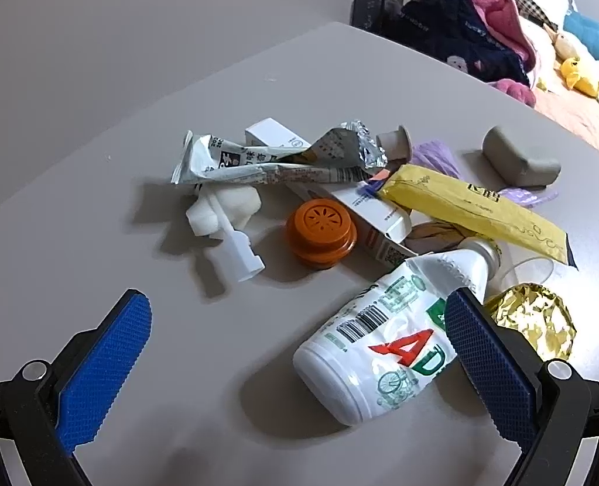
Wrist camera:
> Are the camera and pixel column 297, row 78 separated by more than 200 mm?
Yes
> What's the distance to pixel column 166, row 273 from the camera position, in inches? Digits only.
9.0
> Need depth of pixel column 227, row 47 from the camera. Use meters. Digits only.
0.364
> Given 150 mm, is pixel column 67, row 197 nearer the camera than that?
No
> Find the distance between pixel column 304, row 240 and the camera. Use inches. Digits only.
8.4
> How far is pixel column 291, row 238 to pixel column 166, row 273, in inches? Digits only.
3.4
